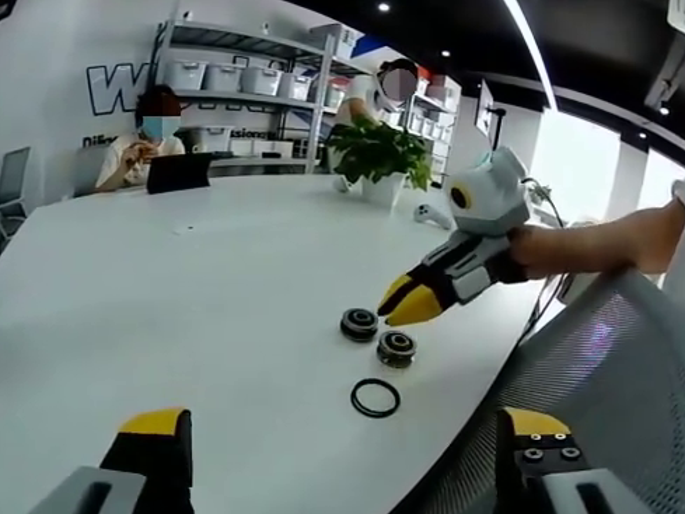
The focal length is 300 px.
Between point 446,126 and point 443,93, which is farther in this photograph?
point 446,126

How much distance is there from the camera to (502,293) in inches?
19.70

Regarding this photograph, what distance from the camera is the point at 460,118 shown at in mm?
5086

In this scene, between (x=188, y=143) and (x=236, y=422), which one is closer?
(x=236, y=422)

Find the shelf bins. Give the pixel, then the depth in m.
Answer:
(227, 76), 1.865 m

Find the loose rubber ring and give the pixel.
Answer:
[376,398]

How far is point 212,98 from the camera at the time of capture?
2026 millimetres

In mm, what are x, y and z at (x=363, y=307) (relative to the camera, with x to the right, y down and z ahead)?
(28, 67, 389)

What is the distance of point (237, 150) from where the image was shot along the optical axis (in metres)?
2.412

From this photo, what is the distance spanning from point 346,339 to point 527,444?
26.3 cm

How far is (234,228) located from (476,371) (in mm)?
520

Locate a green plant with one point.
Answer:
(376, 156)

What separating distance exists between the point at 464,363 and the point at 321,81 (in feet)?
9.115

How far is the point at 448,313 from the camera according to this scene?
405mm

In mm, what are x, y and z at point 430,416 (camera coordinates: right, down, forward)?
(79, 143, 229)

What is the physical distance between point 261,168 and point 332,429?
2956mm

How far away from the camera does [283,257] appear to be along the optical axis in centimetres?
49.8

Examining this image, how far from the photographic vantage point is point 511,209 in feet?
0.764

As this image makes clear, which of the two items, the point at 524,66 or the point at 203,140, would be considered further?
the point at 524,66

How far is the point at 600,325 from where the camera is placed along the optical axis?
21.2 centimetres
